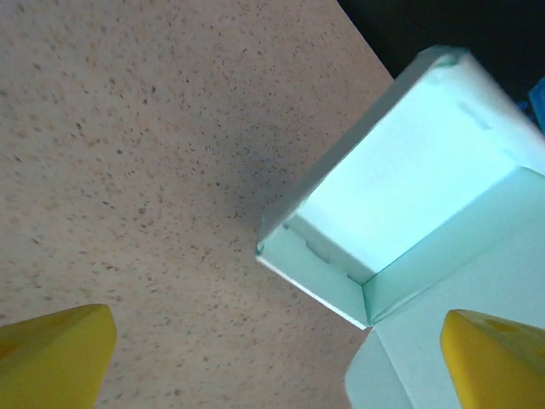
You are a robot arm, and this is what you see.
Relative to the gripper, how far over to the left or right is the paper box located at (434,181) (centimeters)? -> 9.4 to the right
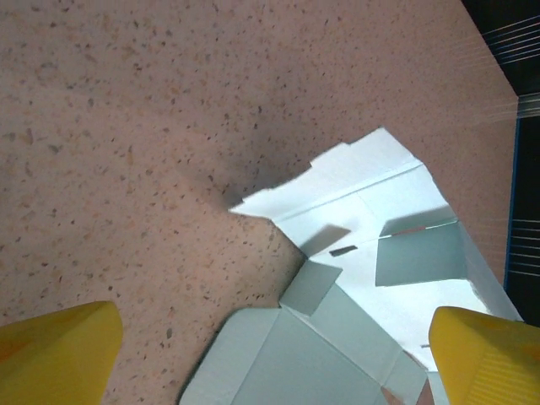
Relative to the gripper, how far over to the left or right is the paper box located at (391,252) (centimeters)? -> 6.6 to the right
